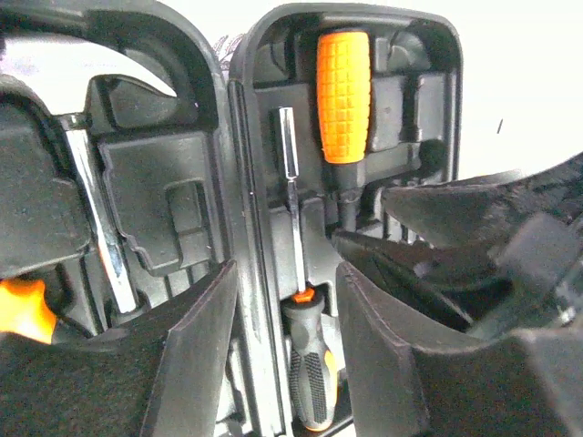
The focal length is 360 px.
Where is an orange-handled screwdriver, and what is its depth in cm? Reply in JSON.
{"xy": [342, 77], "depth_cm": 17.2}
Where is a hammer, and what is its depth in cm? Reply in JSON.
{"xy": [56, 66], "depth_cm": 11.5}
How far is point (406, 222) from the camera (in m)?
0.20
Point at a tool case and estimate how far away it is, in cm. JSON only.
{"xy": [195, 182], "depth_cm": 15.0}
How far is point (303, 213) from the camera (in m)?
0.18
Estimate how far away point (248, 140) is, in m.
0.15
